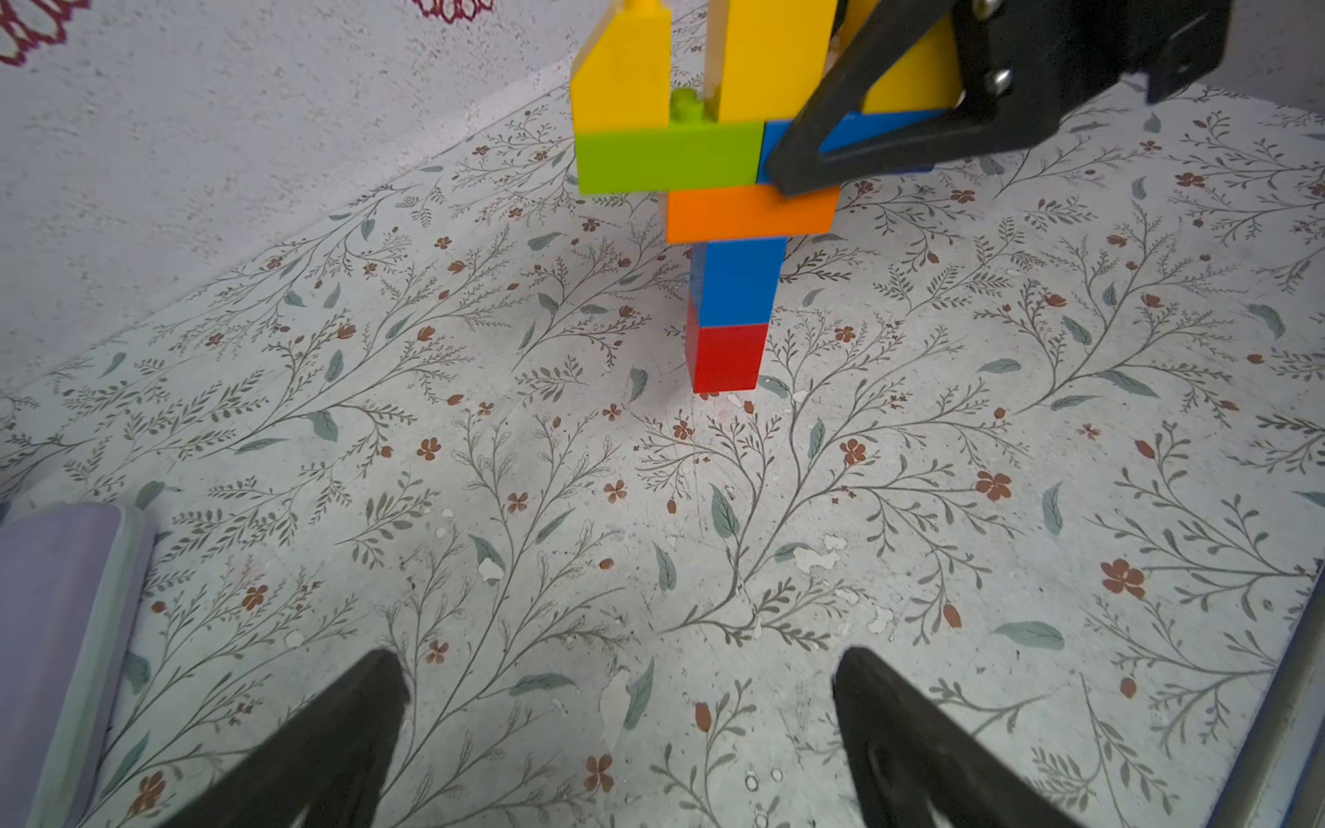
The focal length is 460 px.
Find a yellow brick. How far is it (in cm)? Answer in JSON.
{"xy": [623, 61], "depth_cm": 12.6}
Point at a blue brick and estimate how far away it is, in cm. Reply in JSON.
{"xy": [733, 268], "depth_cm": 17.2}
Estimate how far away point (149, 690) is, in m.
0.259
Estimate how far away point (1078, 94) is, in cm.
12.4
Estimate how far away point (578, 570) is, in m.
0.261
